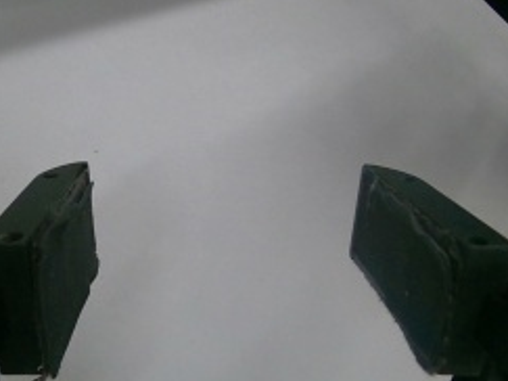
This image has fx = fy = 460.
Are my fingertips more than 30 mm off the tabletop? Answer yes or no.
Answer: yes
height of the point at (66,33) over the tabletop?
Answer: It's 0 mm up.
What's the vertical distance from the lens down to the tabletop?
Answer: The camera is at 148 mm.
